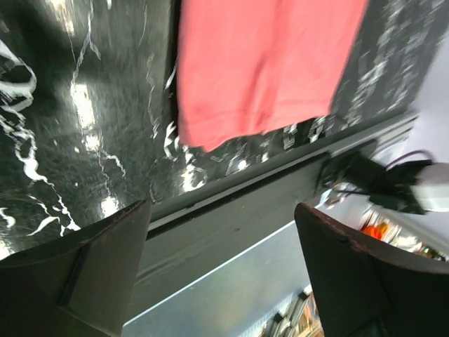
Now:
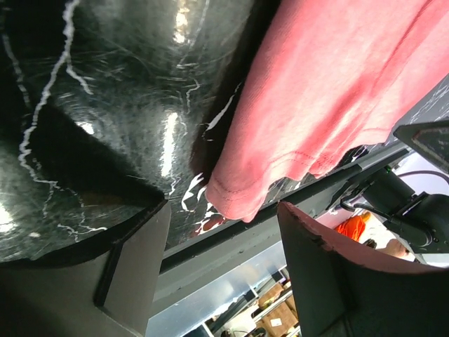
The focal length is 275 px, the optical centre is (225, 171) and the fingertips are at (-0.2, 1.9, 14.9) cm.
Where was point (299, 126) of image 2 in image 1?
[229, 87]
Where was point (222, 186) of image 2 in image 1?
[184, 123]
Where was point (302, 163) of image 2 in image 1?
[246, 119]
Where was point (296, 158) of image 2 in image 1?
[240, 116]
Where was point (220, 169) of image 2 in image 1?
[180, 112]
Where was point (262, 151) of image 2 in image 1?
[206, 101]
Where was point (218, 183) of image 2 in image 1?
[182, 122]
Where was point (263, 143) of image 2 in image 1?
[204, 95]
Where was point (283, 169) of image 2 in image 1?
[234, 125]
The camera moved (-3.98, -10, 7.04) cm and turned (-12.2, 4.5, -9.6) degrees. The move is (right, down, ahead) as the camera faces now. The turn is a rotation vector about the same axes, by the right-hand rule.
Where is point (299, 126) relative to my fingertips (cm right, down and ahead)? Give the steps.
In image 1: (229, 87)
Lens distortion: small
Without the rotation = (229, 87) rotated by (12.2, -4.5, 9.6) degrees = (227, 18)
Disparity in y = 18 − 126 = -108 px
Pixels from centre = 18 − 171 = -153 px
Depth = (focal length × move down − pixels from centre × move ahead) ÷ disparity = (275 × (-10) − (-153) × 7.04) ÷ (-108) = (-2750 − (-1077.12)) ÷ (-108) = -1672.88 ÷ (-108) = 15.5 cm
Right of the camera = (x − centre x) × depth ÷ focal length = (299 − 225) × 15.5 ÷ 275 = 4.2 cm
Down from the camera = (y − centre y) × depth ÷ focal length = (126 − 171) × 15.5 ÷ 275 = -2.5 cm
Offset = (right, down, depth) − fingertips = (4.2, -2.5, 15.5) − (-0.2, 1.9, 14.9) = (4.4, -4.4, 0.6) cm
Between the fingers? no
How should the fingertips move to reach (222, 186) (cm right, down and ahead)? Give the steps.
In image 1: (184, 123)
Lens distortion: small
Without the rotation = (184, 123) rotated by (12.2, -4.5, 9.6) degrees = (173, 50)
Disparity in y = 50 − 186 = -136 px
Pixels from centre = 50 − 171 = -121 px
Depth = (focal length × move down − pixels from centre × move ahead) ÷ disparity = (275 × (-10) − (-121) × 7.04) ÷ (-136) = (-2750 − (-851.84)) ÷ (-136) = -1898.16 ÷ (-136) = 14.0 cm
Right of the camera = (x − centre x) × depth ÷ focal length = (222 − 225) × 14.0 ÷ 275 = -0.2 cm
Down from the camera = (y − centre y) × depth ÷ focal length = (186 − 171) × 14.0 ÷ 275 = 0.8 cm
Offset = (right, down, depth) − fingertips = (-0.2, 0.8, 14.0) − (-0.2, 1.9, 14.9) = (0.0, -1.1, -0.9) cm
Between the fingers? maybe
